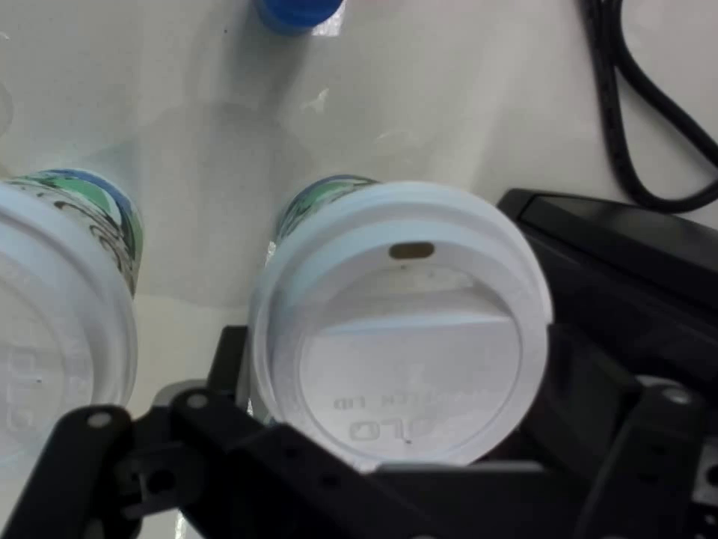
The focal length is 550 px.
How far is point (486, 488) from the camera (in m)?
0.09
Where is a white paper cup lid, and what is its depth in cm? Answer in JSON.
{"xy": [410, 340], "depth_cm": 15.1}
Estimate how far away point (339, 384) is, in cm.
15.6
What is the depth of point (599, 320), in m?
0.18
